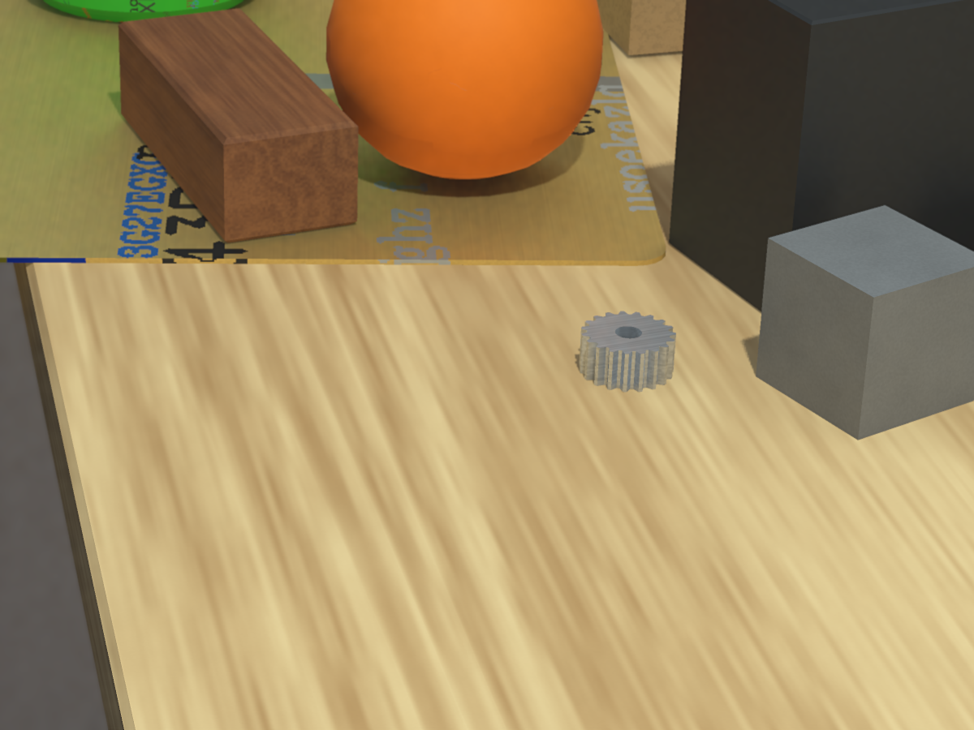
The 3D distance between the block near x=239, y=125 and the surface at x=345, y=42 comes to 44 millimeters.
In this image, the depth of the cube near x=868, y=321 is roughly 652 millimeters.
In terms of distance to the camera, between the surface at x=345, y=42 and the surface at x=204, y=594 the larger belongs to the surface at x=345, y=42.
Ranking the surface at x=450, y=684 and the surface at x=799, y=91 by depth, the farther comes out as the surface at x=799, y=91.
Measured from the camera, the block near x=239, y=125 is 746 millimeters away.
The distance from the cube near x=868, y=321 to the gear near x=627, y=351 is 65 millimeters.
